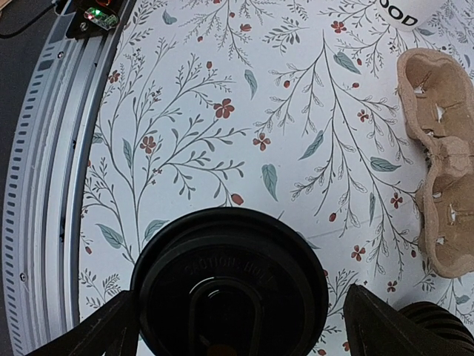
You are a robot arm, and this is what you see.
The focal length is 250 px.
### Which way should a virtual pan shift the view, left or right, so that the brown cup carrier drifts toward the edge?
left

### If a robot asked for the rightmost of the black lid and the brown cup carrier picked the black lid, did it make a mistake?
yes

### If a portrait-mode effect kept the foreground crisp and blurred the background, which of the brown cup carrier or the black lid would end up sharper?
the black lid

### If a depth map placed the brown cup carrier at the distance where the black lid really is, would the mapped distance for the brown cup carrier be too low or too high?
too low

